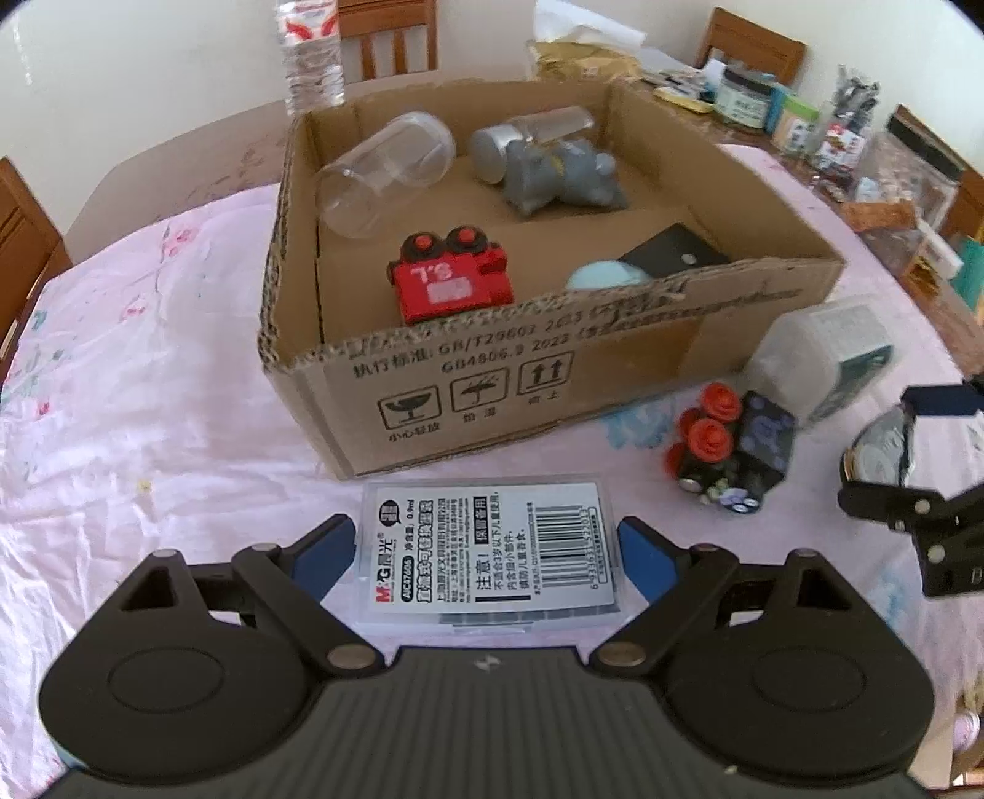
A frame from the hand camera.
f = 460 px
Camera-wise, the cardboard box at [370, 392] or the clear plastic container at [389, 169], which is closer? the cardboard box
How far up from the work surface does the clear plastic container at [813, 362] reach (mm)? I'd say 64 millimetres.
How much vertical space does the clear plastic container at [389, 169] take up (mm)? It's 64 millimetres tall.
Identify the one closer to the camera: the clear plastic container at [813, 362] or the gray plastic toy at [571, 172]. Should be the clear plastic container.
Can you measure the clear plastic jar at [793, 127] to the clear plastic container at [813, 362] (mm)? 467 millimetres
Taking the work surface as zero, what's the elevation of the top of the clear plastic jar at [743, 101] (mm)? It reaches 88 millimetres.
